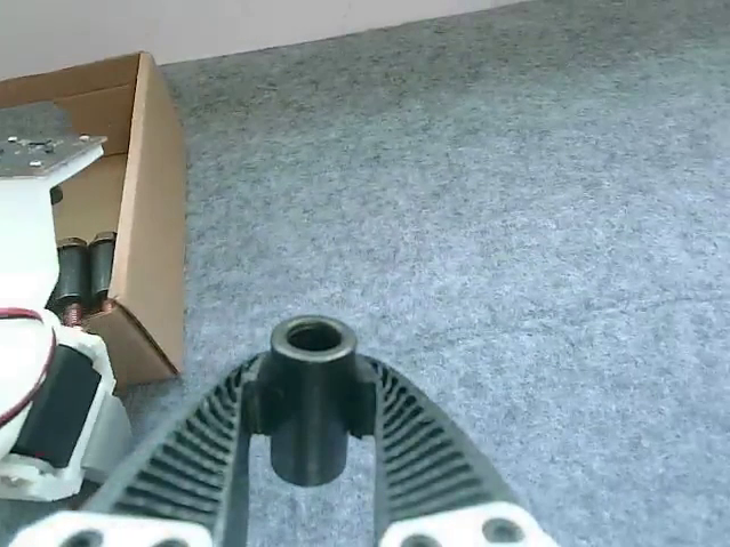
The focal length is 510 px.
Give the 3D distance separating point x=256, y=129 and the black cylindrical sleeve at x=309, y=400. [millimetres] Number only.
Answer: 280
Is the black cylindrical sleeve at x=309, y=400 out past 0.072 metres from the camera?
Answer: yep
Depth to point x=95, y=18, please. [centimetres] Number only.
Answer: 38.2
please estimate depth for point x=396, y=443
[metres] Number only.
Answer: 0.095
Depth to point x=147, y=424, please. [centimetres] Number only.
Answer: 23.5
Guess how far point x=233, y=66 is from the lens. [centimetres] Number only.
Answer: 40.3
